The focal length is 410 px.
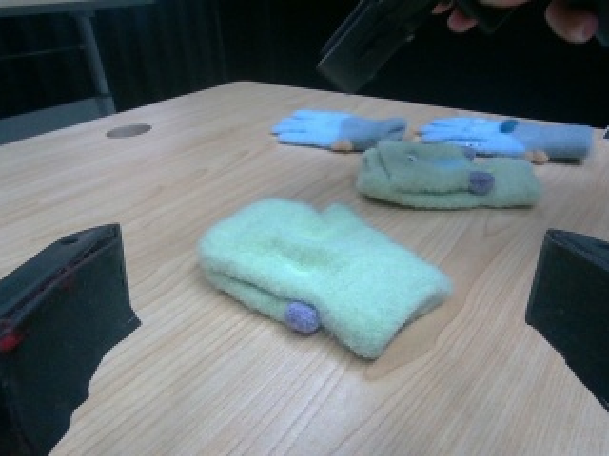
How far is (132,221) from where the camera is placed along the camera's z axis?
0.902 feet

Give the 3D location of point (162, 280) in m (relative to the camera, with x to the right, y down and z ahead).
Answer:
(-0.076, 0.028, 0.218)

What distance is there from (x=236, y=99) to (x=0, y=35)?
1.329 m

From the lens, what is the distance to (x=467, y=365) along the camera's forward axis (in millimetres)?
164

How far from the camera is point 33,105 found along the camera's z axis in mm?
1503

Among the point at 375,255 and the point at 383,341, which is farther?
the point at 375,255

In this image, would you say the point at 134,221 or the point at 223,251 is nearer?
the point at 223,251

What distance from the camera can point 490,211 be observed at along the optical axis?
0.877 feet

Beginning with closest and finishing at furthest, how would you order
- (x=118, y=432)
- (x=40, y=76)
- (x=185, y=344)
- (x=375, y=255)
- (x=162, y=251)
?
(x=118, y=432) < (x=185, y=344) < (x=375, y=255) < (x=162, y=251) < (x=40, y=76)

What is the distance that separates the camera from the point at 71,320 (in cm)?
7.1

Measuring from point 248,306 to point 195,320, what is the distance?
0.026 meters

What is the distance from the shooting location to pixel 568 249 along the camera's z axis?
0.267ft

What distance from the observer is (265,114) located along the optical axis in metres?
0.485

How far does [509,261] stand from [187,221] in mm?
194

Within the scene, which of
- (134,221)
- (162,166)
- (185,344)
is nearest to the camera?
(185,344)

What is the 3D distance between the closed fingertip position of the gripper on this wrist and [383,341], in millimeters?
65

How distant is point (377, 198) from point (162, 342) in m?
0.172

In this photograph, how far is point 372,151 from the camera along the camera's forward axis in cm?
30.1

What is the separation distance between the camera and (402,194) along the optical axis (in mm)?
268

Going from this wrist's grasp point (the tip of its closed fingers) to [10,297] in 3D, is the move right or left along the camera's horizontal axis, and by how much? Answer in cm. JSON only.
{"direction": "left", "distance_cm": 5.1}

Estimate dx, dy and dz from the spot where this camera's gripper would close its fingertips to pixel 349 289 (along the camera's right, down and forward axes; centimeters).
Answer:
(1.4, 1.9, 6.5)

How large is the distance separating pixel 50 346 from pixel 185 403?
99 millimetres

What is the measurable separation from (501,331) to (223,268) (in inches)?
5.00

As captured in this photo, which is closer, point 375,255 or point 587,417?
point 587,417

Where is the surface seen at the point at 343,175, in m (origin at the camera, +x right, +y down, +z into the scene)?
(0.030, -0.041, 0.325)

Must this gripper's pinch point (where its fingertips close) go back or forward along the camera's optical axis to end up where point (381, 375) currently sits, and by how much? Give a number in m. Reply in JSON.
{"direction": "forward", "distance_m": 0.048}

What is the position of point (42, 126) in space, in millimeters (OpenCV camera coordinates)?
(-950, -370, 1455)
